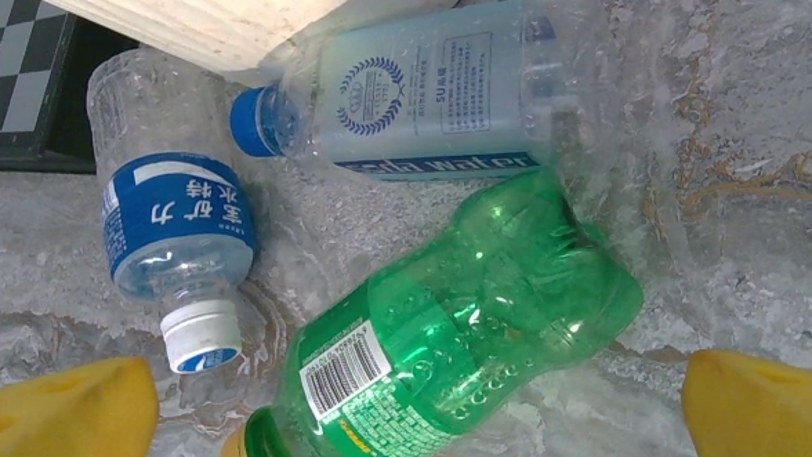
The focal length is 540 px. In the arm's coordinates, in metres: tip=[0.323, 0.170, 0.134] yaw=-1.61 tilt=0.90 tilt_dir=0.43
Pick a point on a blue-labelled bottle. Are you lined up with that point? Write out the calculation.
Blue-labelled bottle: pixel (493, 87)
Going straight down, the gripper lands at: (549, 371)
Error right in the image ≈ -0.003 m
Error up in the image ≈ 0.084 m
Image right, in the arm's axes = (cos(yaw), sin(yaw)) = (cos(-1.61), sin(-1.61)) = (-0.039, -0.999)
Image up, in the arm's axes = (-sin(yaw), cos(yaw)) = (0.999, -0.039)
Move = error right × image right + error up × image up = -0.003 × (-0.039, -0.999) + 0.084 × (0.999, -0.039) = (0.084, 0.000) m
Goal = tip + move = (0.323, 0.170) + (0.084, 0.000) = (0.407, 0.170) m
Length of the move = √(0.084² + 0.000²) = 0.084 m
Lined up (within 0.02 m)? 0.084 ≥ 0.02, so no
